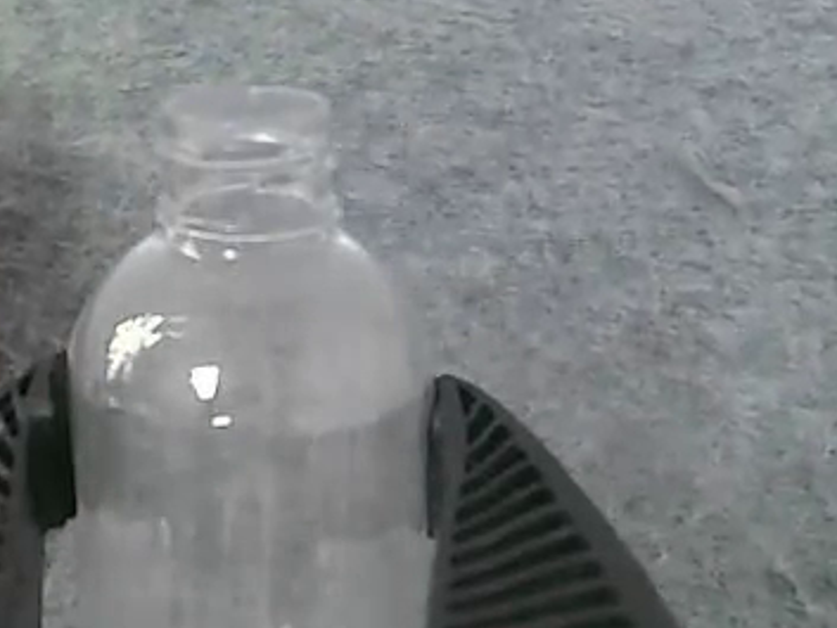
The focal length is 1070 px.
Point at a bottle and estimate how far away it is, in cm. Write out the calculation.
Position in the image: (250, 394)
Edges: (75, 421), (424, 416)
Span in pixels = sqrt((424 - 75)**2 + (421 - 416)**2) = 349 px
True span ~ 4.0 cm
Distance from the camera = focal length * true span / span in pixels = 1070 * 4.0 / 349 = 12.3 cm
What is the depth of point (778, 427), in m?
0.27
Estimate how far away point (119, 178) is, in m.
0.34
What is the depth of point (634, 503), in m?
0.26
